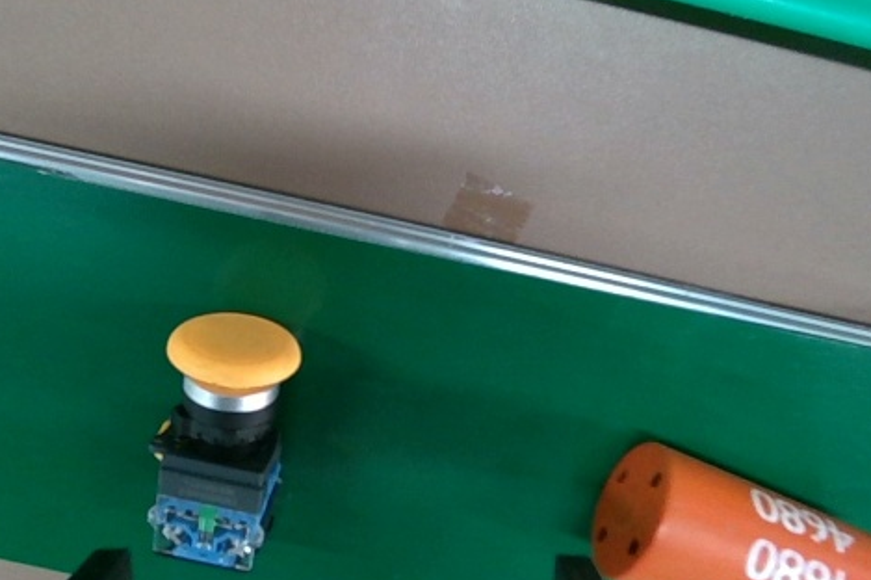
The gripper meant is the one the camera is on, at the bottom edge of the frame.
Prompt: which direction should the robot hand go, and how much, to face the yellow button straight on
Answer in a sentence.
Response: Adjust 3.7 cm left and 4.1 cm up.

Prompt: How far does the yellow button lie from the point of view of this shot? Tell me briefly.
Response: Somewhere near 21.1 cm.

